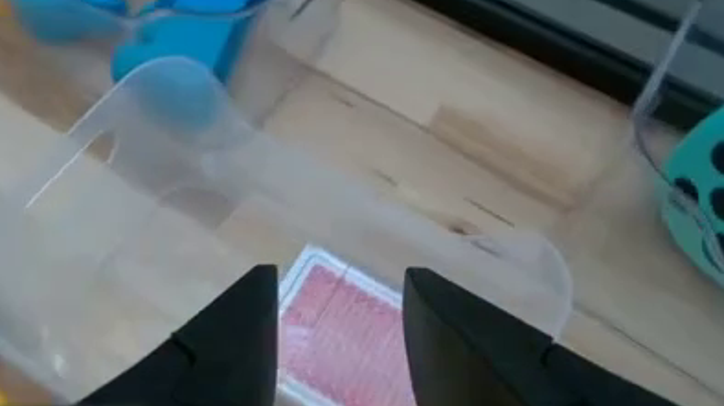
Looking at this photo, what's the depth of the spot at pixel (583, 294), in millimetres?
Roughly 323 mm
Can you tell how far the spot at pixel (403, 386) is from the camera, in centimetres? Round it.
Roughly 28 cm
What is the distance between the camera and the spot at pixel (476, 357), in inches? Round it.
Roughly 3 in
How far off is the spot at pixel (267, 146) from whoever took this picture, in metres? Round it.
Roughly 0.34 m
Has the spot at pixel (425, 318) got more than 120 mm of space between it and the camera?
No
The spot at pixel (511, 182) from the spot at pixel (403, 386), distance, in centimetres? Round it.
Roughly 14 cm
